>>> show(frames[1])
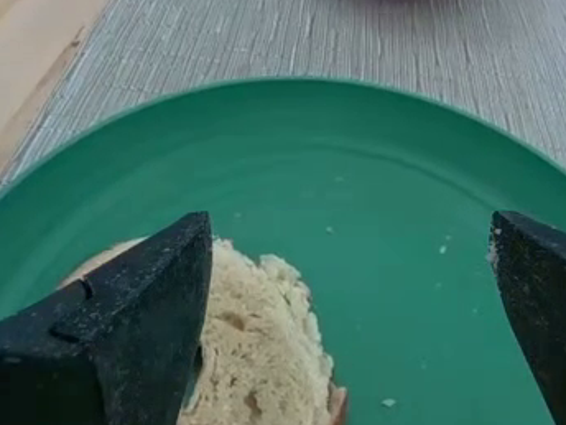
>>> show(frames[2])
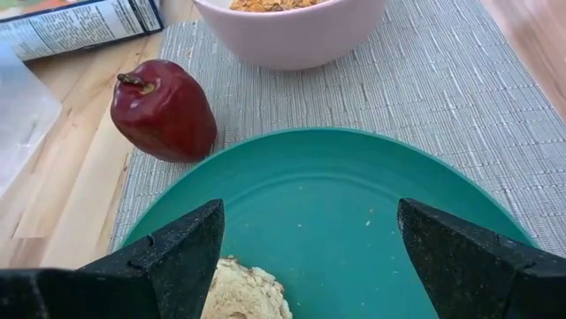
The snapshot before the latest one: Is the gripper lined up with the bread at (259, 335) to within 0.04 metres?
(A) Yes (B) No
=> (B) No
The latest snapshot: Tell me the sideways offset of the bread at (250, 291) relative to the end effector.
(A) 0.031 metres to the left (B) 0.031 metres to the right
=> (A) 0.031 metres to the left
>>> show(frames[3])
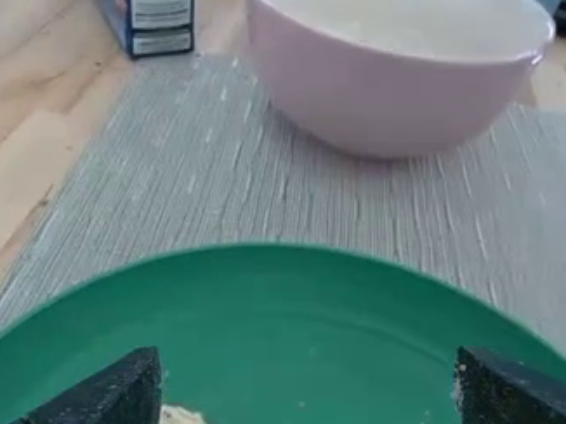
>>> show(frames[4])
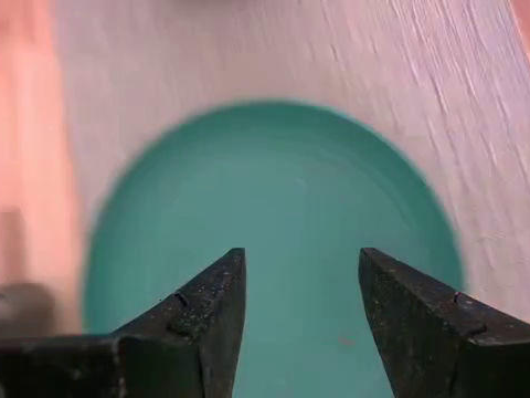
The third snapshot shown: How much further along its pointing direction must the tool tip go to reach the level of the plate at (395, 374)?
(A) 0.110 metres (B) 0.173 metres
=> (A) 0.110 metres
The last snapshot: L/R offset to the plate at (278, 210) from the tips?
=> 0.005 metres to the left
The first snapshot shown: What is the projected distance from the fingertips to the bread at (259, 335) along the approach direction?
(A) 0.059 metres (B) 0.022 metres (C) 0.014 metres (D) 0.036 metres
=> (D) 0.036 metres
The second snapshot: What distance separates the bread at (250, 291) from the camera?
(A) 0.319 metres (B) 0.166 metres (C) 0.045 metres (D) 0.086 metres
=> (B) 0.166 metres
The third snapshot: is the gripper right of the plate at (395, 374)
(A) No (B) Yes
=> (A) No
